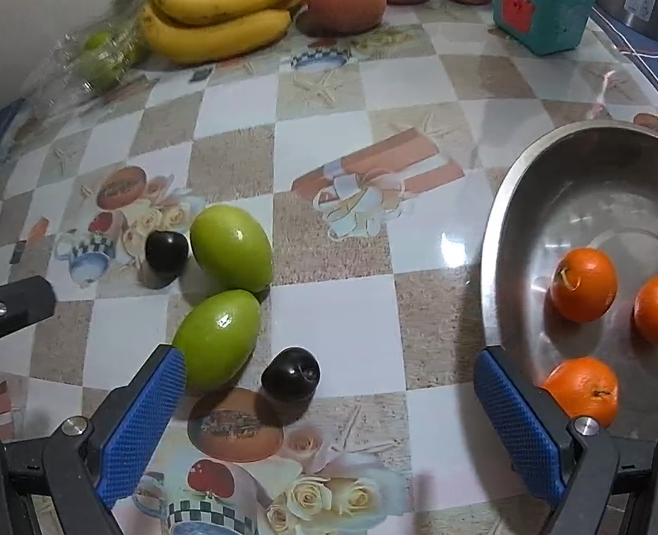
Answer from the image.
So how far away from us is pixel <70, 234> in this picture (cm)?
25.2 centimeters from the camera.
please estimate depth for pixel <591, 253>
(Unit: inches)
Estimated at 5.8 inches.
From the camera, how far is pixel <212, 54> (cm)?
The camera is 29.7 centimeters from pixel <212, 54>.
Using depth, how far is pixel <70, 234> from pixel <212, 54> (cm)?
About 21.0 centimeters, straight-line.
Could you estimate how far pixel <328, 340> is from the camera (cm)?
About 18.7 centimeters from the camera.
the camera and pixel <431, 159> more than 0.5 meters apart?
no
